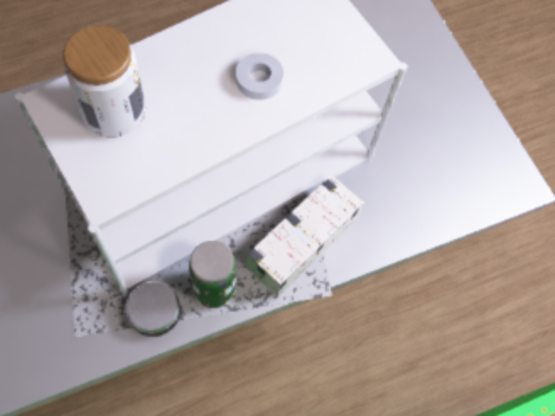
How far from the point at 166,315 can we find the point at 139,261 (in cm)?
11.0

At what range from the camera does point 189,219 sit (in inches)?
40.46

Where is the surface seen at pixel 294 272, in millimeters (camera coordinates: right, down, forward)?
(26, 101, 1092)

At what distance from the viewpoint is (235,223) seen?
46.22 inches

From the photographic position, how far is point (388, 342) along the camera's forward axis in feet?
6.710

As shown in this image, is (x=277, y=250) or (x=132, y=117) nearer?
(x=132, y=117)

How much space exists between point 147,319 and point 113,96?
393 mm

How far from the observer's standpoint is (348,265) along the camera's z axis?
117.2cm

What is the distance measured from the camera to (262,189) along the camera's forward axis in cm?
120.3

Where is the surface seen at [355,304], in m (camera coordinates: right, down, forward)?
(0.233, 0.289, 2.087)

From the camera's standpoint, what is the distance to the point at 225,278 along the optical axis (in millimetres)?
1013

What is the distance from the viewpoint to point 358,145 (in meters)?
1.249

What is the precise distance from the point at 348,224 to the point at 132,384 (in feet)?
3.450

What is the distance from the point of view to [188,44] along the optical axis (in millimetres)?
994

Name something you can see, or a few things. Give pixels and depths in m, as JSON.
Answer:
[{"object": "box", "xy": [304, 236], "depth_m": 1.111}, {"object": "can", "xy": [152, 309], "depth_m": 1.086}, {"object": "jar", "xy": [213, 273], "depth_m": 1.005}]

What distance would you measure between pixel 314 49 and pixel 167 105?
229 millimetres

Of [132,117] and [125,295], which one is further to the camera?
[125,295]
